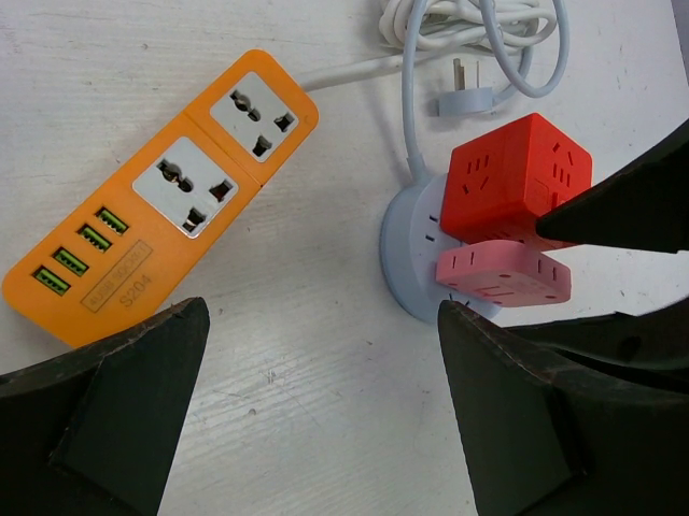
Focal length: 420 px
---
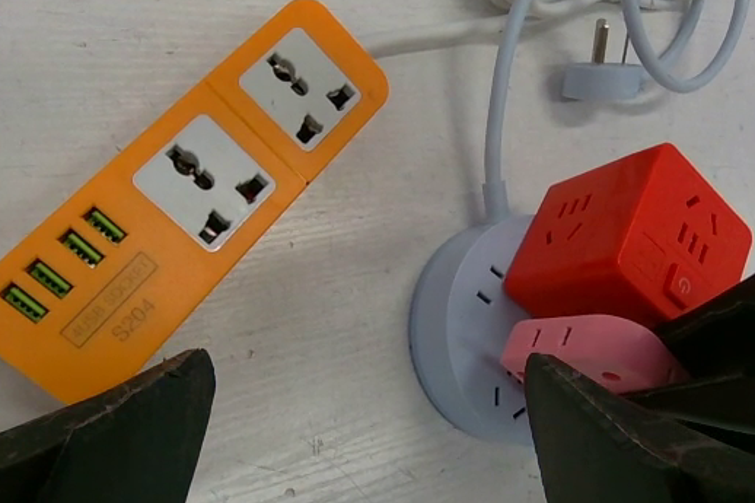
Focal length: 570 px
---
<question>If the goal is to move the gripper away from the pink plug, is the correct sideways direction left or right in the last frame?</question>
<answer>Left.</answer>
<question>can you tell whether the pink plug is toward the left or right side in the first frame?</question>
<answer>Right.</answer>
